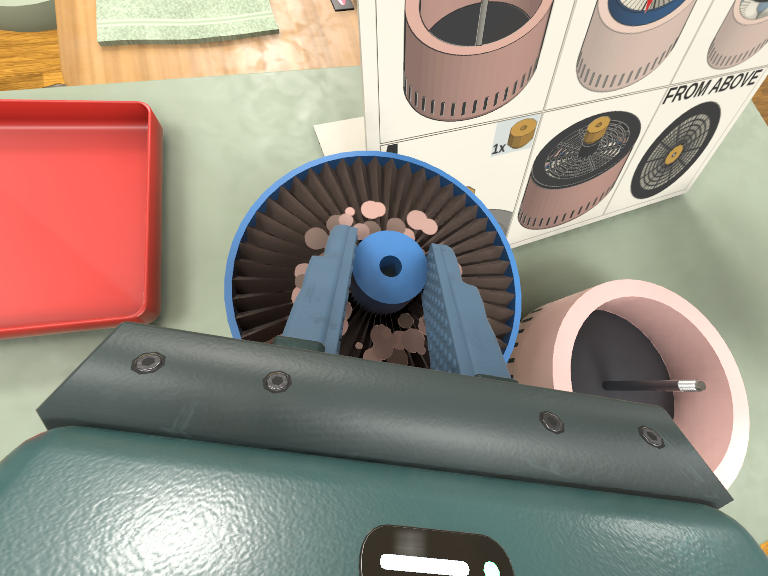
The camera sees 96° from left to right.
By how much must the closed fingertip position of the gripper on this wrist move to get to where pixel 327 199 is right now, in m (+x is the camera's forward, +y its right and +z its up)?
(0.016, -0.030, 0.028)

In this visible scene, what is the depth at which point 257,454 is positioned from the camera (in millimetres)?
48

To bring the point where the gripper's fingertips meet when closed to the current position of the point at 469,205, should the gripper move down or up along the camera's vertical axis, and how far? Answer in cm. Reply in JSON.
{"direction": "up", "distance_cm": 3.0}

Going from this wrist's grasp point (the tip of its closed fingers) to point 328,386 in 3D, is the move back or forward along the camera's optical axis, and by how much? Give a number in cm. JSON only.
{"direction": "back", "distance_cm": 9.2}

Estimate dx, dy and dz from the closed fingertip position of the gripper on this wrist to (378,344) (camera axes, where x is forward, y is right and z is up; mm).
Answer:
(-1, -5, -39)

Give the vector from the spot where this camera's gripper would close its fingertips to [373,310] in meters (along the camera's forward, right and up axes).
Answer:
(0.002, -0.007, -0.025)

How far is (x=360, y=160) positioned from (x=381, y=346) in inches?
3.73

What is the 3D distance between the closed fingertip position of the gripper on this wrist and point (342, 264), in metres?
0.038

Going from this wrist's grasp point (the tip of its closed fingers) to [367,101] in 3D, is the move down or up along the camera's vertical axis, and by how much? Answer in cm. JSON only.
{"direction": "up", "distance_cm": 9.7}

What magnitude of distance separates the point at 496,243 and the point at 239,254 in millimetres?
127

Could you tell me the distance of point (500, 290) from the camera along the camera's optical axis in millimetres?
178

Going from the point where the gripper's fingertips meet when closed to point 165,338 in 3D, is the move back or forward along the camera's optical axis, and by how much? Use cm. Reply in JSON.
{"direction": "back", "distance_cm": 9.1}

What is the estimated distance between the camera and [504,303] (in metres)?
0.174

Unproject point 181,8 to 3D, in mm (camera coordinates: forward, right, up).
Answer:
(422, -248, 342)

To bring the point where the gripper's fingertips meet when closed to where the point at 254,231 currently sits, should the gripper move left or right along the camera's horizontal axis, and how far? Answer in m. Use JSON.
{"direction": "left", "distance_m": 0.061}

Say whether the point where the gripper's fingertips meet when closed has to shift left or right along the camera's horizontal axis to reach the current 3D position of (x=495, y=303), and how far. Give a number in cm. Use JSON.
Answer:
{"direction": "right", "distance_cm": 5.4}

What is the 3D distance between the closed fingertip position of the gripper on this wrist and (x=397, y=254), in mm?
8

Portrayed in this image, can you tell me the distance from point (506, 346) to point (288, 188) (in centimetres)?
13.0

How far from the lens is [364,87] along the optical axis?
0.200 metres

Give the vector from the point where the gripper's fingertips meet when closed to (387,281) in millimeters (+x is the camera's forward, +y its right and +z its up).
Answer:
(-12, -1, -12)
